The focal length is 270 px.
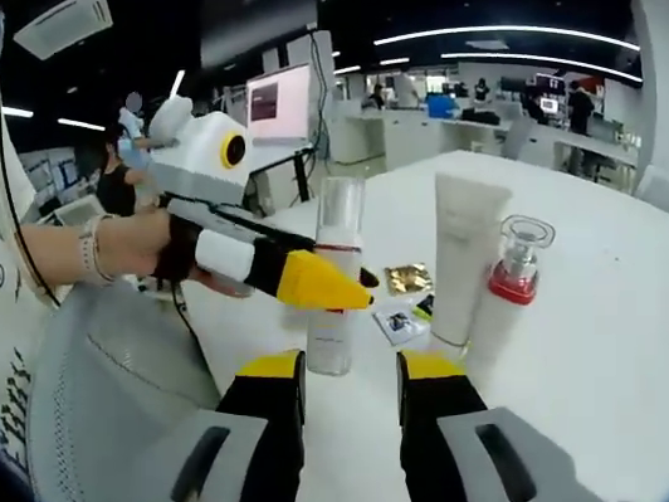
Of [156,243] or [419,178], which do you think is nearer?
[156,243]

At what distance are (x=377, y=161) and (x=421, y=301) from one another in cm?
358.3

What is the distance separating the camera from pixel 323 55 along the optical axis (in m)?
3.76

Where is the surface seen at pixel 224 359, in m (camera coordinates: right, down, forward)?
(-0.137, 0.135, 0.291)

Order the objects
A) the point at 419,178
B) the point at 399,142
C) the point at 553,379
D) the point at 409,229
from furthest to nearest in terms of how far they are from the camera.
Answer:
the point at 399,142 > the point at 419,178 > the point at 409,229 > the point at 553,379

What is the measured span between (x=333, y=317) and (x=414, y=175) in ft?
2.44

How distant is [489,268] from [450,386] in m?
0.13

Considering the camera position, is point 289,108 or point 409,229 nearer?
point 409,229

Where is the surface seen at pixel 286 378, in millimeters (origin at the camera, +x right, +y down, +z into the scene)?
(-18, 46, 88)

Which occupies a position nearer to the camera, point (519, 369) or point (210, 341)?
point (519, 369)

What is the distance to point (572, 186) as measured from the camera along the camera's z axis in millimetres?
600

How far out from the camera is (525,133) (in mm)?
1503

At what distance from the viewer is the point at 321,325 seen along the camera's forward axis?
0.488 ft

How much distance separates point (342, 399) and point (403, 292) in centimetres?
17.4

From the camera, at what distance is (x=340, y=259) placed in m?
0.15

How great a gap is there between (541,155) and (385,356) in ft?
7.41

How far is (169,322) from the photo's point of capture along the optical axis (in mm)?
302

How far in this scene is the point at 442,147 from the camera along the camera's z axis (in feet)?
7.67

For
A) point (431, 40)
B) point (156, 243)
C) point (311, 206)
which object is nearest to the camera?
point (156, 243)

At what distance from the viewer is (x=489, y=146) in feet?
7.17

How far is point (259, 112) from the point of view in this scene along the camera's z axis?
78.3cm

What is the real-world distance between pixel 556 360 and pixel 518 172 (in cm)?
77.9

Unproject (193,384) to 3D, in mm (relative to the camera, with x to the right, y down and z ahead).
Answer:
(-168, 158, 253)
